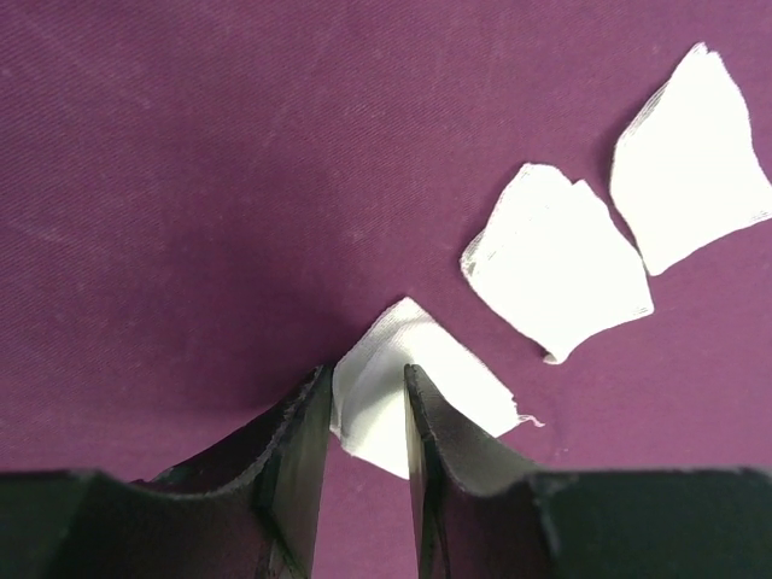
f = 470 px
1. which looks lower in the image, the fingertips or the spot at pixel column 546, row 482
the spot at pixel column 546, row 482
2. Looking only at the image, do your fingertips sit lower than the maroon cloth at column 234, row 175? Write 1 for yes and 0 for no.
1
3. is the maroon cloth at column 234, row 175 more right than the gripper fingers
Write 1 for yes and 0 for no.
0
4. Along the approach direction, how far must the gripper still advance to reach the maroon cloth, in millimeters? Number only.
14
